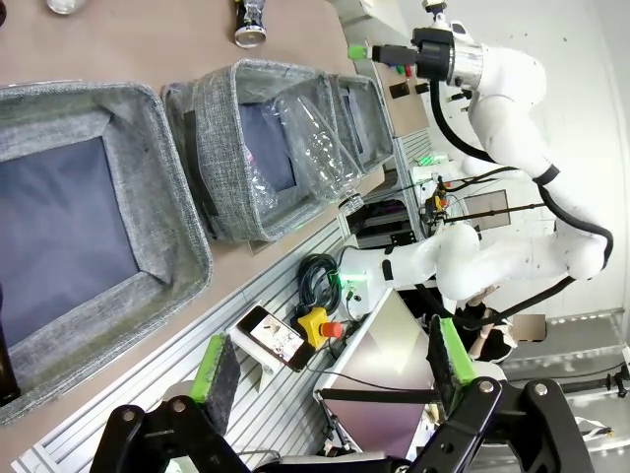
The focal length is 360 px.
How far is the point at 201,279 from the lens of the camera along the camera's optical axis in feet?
1.156

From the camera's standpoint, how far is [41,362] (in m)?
0.240

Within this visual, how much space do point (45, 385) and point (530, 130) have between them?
699 millimetres

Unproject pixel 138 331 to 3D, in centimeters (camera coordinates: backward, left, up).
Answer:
(-27.1, 15.2, -7.6)

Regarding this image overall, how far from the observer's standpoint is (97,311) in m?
0.306

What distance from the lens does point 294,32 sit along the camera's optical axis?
73.1 cm

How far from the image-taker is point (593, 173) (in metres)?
2.460

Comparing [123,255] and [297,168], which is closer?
[123,255]

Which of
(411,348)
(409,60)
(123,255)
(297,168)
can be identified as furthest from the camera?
(411,348)

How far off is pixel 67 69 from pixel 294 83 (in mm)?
347

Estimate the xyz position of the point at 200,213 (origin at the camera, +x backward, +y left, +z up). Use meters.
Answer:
(-0.432, 0.147, 0.036)

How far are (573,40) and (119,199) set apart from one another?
338.0 cm

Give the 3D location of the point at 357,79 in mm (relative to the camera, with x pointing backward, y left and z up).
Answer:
(-821, -101, 403)

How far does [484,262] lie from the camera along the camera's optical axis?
2.555 feet

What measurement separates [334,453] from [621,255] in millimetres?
3436

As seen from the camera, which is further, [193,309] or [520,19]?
[520,19]

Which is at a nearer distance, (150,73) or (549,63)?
(150,73)

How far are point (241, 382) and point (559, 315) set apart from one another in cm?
371.8

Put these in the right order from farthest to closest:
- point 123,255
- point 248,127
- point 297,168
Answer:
point 297,168 → point 248,127 → point 123,255

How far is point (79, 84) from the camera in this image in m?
0.234

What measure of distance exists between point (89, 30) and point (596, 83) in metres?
3.395

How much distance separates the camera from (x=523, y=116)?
50.6cm

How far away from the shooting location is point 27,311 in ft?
0.789
